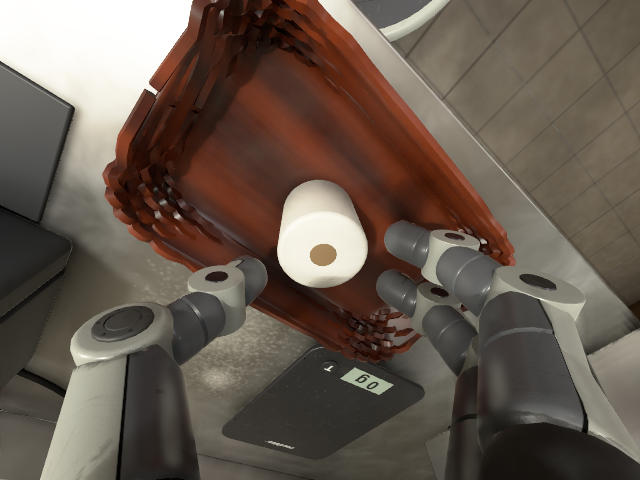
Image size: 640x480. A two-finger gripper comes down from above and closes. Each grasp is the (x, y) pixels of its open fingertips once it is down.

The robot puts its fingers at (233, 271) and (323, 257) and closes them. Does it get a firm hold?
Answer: No

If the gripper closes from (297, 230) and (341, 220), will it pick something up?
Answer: No

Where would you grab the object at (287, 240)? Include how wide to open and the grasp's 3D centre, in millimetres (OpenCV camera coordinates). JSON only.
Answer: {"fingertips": [[265, 234], [376, 221]], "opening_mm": 74, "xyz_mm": [0, -8, 171]}

